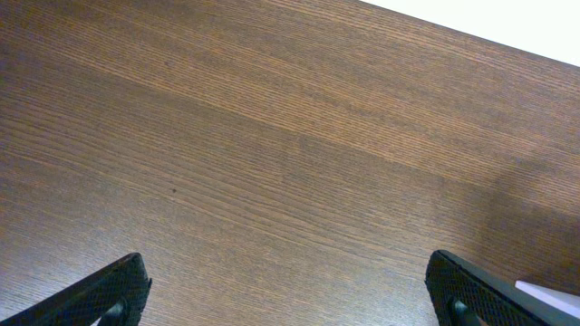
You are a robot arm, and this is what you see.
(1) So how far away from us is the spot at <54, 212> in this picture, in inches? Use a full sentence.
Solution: The distance between the lens and the spot at <54, 212> is 11.4 in.
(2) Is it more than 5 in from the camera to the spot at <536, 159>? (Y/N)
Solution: Y
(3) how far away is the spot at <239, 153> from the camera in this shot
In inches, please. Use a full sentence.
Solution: The spot at <239, 153> sits 11.5 in from the camera.
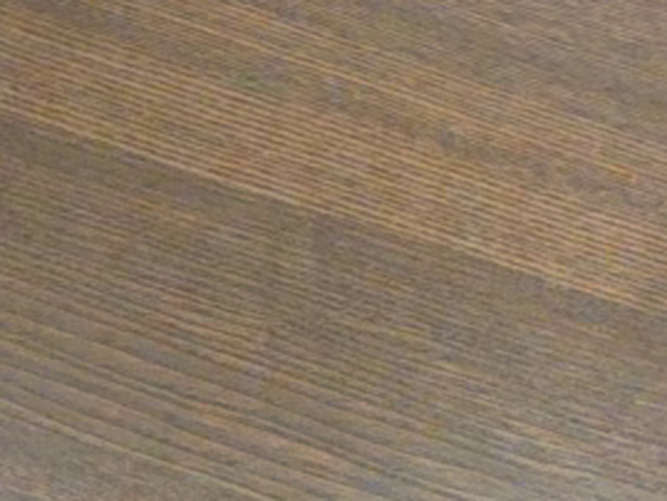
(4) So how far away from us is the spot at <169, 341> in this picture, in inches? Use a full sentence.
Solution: The distance between the lens and the spot at <169, 341> is 11.3 in.
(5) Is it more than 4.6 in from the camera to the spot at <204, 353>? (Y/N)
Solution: Y
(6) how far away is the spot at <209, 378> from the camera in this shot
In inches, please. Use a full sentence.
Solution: The spot at <209, 378> sits 11.3 in from the camera.
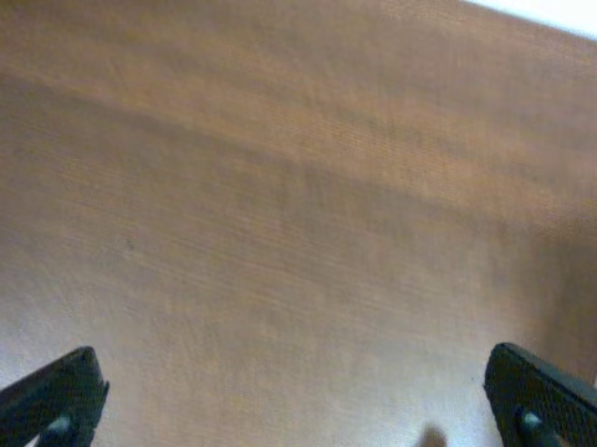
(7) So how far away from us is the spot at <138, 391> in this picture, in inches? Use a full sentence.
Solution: The distance between the lens and the spot at <138, 391> is 11.2 in.
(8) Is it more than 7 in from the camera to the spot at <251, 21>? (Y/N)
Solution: Y
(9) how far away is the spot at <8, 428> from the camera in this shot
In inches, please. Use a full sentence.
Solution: The spot at <8, 428> sits 2.6 in from the camera.
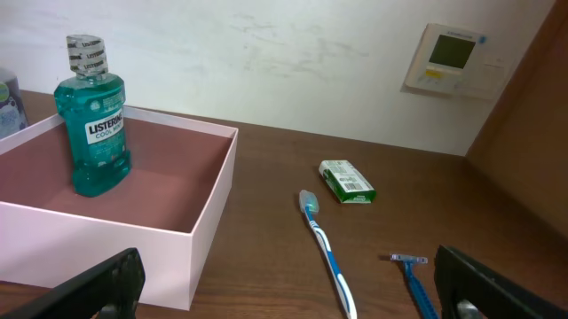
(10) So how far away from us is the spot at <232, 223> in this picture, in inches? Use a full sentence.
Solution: The distance between the lens and the spot at <232, 223> is 13.7 in.
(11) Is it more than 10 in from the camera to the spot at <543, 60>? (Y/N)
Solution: Y
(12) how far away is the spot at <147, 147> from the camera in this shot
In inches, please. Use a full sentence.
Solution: The spot at <147, 147> sits 15.0 in from the camera.
